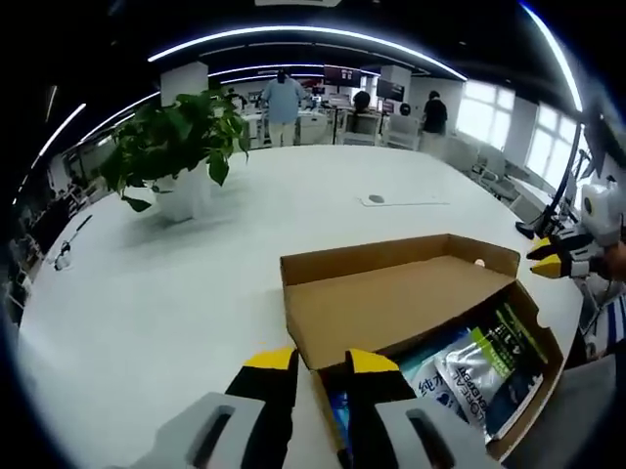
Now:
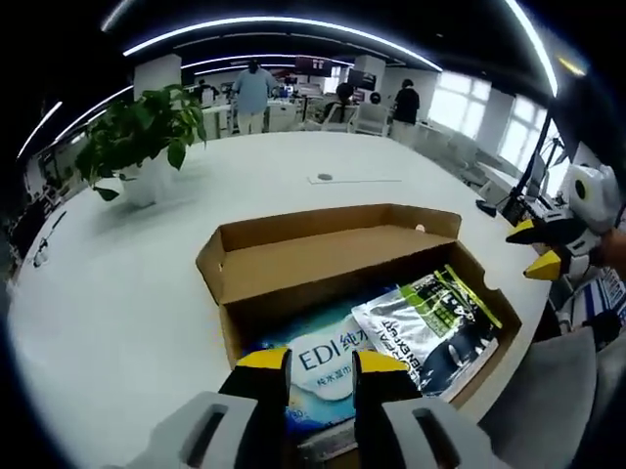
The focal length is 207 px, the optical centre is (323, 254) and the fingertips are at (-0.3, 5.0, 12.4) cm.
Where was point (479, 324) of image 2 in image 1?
[532, 363]
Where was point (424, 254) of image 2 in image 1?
[492, 297]
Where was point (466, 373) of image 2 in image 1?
[518, 409]
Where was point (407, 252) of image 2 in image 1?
[482, 298]
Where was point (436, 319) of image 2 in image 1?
[499, 360]
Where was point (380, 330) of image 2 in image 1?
[456, 376]
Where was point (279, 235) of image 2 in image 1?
[345, 270]
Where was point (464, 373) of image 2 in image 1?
[517, 410]
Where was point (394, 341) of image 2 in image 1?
[467, 385]
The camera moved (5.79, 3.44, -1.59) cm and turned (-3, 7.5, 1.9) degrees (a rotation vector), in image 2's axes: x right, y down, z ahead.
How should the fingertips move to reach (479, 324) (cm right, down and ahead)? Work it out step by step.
Same point in image 1: (532, 363)
Lens distortion: too large to triangulate
Depth: about 17.4 cm
Right of the camera: about 17.8 cm
Down from the camera: about 7.9 cm
Offset = (right, down, depth) - fingertips = (17.8, 7.9, 17.4) - (-0.3, 5.0, 12.4) = (18.1, 2.9, 5.0) cm
Between the fingers? no
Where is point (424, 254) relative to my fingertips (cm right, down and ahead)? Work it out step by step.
Same point in image 1: (492, 297)
Lens distortion: too large to triangulate
Depth: about 22.2 cm
Right of the camera: about 11.8 cm
Down from the camera: about 0.0 cm
Offset = (right, down, depth) - fingertips = (11.8, 0.0, 22.2) - (-0.3, 5.0, 12.4) = (12.1, -5.0, 9.8) cm
Between the fingers? no
